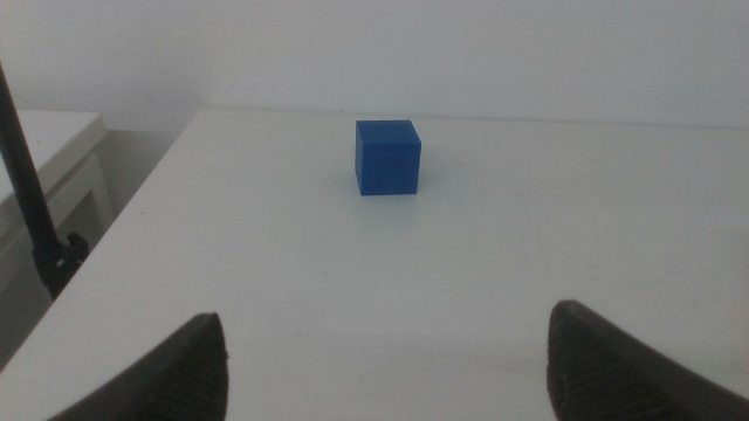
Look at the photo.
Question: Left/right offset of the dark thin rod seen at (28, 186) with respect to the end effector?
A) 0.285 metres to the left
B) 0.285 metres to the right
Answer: A

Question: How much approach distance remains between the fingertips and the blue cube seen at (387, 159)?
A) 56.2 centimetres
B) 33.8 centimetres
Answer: B

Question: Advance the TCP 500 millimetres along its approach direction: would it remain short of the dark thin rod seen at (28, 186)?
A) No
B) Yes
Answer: A

